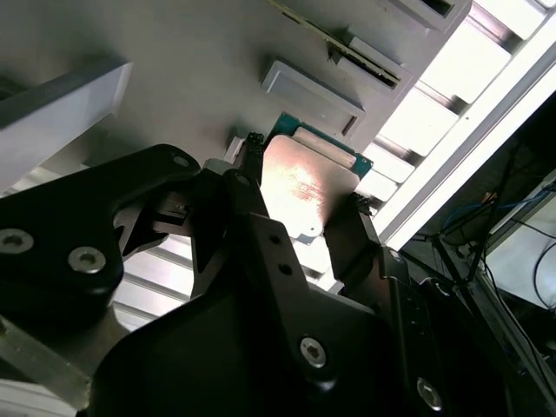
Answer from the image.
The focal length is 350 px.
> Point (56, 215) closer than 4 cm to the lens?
no
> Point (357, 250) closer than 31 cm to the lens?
yes
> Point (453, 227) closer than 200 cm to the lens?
yes
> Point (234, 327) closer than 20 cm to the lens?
yes
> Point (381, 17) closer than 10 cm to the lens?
no
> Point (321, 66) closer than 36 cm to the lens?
yes
